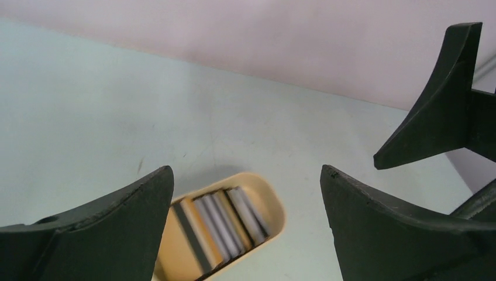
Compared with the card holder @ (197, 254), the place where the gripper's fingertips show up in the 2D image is higher.
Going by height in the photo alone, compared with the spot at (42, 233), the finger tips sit higher.
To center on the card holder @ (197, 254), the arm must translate left.
